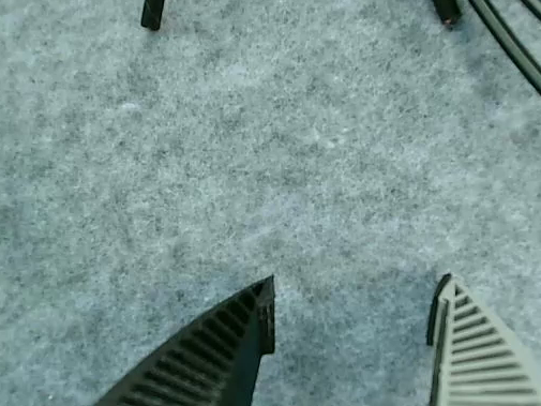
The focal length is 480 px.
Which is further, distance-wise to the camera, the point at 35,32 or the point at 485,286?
the point at 35,32

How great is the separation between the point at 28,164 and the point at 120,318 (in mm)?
54

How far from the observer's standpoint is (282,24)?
137mm

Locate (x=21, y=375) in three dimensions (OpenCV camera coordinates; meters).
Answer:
(-0.073, 0.051, 0.145)

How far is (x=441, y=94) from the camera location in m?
0.126

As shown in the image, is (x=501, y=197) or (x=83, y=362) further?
(x=83, y=362)

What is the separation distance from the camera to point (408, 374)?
12.1 cm

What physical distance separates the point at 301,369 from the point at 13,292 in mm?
88

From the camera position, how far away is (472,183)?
4.82 inches

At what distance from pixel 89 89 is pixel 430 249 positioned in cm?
10.8

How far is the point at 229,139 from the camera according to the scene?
138 millimetres

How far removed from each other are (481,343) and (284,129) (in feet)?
0.246

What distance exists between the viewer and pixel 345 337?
0.126 meters

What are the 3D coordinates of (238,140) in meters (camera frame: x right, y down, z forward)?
(-0.009, -0.017, 0.137)

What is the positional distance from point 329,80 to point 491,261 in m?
0.064

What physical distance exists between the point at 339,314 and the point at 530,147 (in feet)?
0.213

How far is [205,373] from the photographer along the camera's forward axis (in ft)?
0.287

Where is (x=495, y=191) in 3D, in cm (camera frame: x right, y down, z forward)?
(5.7, -0.3, 12.1)

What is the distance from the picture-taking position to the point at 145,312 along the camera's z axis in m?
0.138

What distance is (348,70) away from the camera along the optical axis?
13.2 cm

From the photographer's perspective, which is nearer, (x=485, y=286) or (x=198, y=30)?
(x=485, y=286)
